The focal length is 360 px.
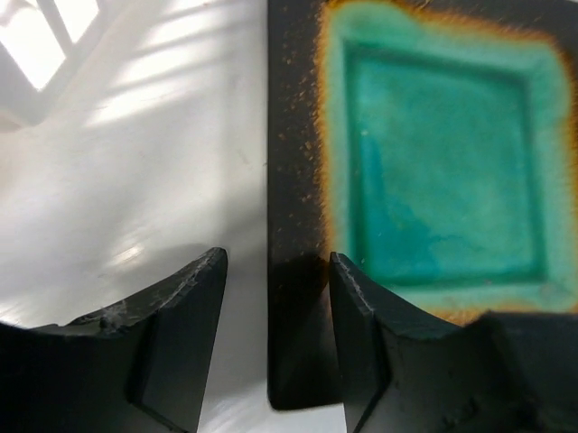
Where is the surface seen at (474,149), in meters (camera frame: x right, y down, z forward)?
(0.102, -0.039, 0.193)

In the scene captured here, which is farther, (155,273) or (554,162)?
(554,162)

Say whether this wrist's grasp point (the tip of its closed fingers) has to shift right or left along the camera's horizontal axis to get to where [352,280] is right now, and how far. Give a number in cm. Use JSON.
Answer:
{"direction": "right", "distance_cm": 2.5}

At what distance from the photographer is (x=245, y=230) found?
0.520 ft

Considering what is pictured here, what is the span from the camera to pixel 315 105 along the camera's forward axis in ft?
0.555

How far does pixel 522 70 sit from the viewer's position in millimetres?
208

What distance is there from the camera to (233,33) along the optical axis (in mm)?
166

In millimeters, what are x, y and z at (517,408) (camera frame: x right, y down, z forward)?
(21, 17, 32)

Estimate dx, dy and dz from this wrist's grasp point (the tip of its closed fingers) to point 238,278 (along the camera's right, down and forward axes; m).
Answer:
(-0.016, 0.009, 0.006)

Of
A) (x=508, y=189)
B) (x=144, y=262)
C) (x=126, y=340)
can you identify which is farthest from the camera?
(x=508, y=189)

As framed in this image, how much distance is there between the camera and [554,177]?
0.205 metres

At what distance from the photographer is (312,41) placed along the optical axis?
0.564 ft

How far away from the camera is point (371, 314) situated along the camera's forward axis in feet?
0.264

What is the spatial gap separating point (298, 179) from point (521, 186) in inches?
5.19

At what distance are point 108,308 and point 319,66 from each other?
0.142 m

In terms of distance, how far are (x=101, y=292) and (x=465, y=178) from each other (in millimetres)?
183

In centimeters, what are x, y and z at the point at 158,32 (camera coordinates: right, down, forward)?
(-5.8, -8.3, 15.6)

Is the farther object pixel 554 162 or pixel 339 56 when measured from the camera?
pixel 554 162

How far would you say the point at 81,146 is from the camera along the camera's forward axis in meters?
0.143

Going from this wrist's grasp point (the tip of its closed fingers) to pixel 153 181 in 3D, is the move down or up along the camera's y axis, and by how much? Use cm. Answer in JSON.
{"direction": "up", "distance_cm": 3.3}

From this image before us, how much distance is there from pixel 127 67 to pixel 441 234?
0.167 metres

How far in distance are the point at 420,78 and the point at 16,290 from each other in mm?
207

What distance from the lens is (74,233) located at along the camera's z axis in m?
0.139

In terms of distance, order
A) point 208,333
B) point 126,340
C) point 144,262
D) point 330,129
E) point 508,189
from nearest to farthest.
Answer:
point 126,340 → point 208,333 → point 144,262 → point 330,129 → point 508,189

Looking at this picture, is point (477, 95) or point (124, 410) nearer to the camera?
point (124, 410)

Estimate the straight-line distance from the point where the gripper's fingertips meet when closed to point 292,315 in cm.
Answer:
2.7

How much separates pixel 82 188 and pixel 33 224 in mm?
22
